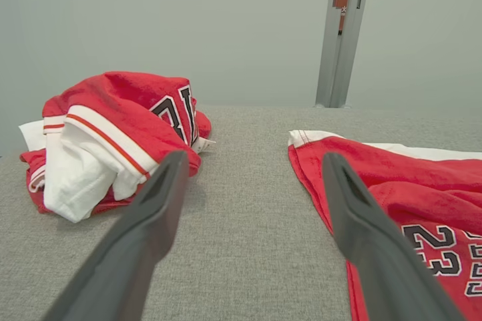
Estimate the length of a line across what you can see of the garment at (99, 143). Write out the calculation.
Physical size ~ 16.1 cm
Edges: (26, 175), (195, 103)
Apparent size = sqrt((195 - 26)**2 + (175 - 103)**2) = 184 px
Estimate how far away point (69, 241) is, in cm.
25.4
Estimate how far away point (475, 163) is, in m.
0.315
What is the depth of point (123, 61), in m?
0.750
